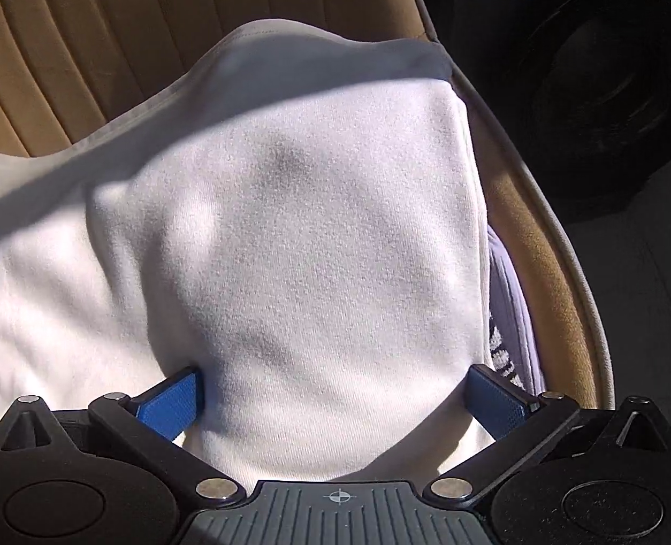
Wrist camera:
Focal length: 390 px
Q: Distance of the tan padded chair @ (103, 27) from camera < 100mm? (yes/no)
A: No.
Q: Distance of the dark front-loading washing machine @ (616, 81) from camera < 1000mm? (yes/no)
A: Yes.
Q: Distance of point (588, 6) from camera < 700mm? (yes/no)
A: Yes.
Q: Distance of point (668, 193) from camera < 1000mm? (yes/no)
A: Yes.
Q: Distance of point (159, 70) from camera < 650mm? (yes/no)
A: Yes.
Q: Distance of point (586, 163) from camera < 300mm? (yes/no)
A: No.
